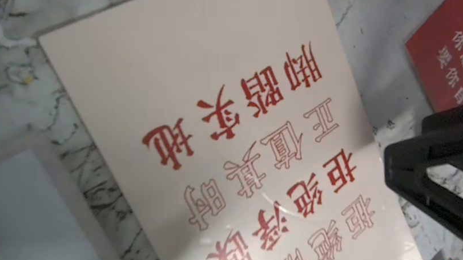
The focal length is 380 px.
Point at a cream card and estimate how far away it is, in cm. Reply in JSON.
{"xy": [206, 76], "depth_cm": 12.1}
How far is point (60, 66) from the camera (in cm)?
10.1
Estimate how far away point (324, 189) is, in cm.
14.5
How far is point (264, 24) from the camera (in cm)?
13.1
